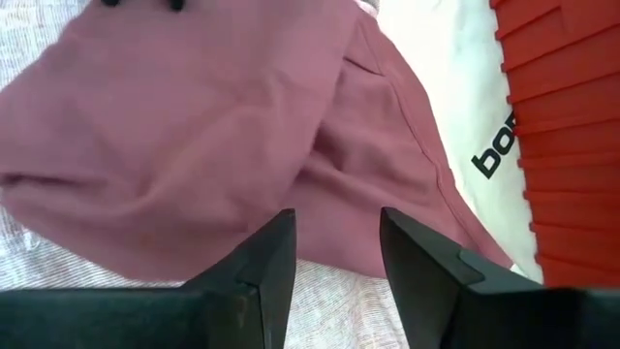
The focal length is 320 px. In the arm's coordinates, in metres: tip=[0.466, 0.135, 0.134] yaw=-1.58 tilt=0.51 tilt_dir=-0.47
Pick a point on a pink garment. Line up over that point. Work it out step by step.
Pink garment: at (329, 174)
Spot straight below the gripper: (313, 222)
Offset right in the picture ≈ 0.008 m
Offset up in the picture ≈ 0.022 m
Picture right, in the arm's axes = (cos(yaw), sin(yaw)) = (cos(-1.58), sin(-1.58)) = (-0.009, -1.000)
Picture up, in the arm's axes = (-sin(yaw), cos(yaw)) = (1.000, -0.009)
Move = offset right × picture right + offset up × picture up = 0.008 × (-0.009, -1.000) + 0.022 × (1.000, -0.009) = (0.022, -0.008) m
Target = tip + move = (0.466, 0.135) + (0.022, -0.008) = (0.488, 0.127) m
Length of the move = √(0.022² + (-0.008)²) = 0.023 m
Lined up to begin with (within 0.02 m)? 0.023 ≥ 0.02, so no
